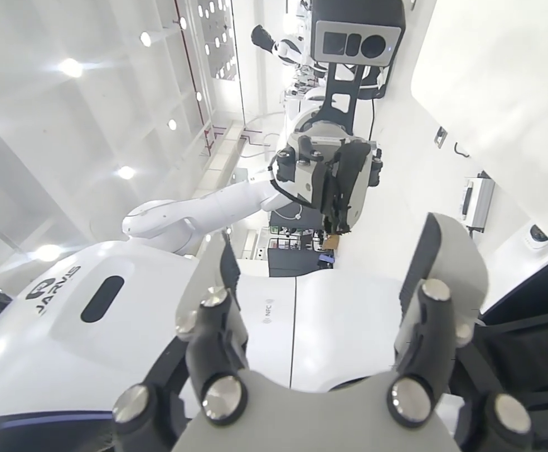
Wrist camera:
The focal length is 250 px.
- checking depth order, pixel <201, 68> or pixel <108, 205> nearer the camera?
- Pixel <108, 205>.
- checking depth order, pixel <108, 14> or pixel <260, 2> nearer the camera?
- Pixel <108, 14>.
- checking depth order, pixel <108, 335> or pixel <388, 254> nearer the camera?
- Pixel <108, 335>.
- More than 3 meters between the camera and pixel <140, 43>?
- Yes.
